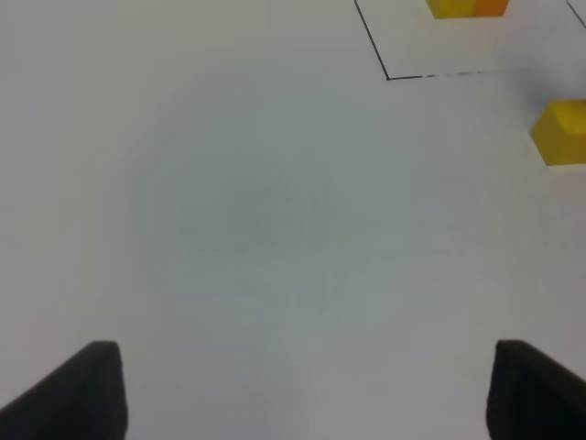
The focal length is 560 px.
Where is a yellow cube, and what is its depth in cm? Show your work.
Pixel: (558, 133)
Edges: (558, 101), (558, 164)
Size in pixels = 164 − 101 = 63 px
True size ≈ 5.0 cm
Distance = focal length × true size ÷ size in pixels = 560 × 5.0 ÷ 63 = 44.4 cm
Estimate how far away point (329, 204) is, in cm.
42.1
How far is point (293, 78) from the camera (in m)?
0.504
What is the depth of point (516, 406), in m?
0.104
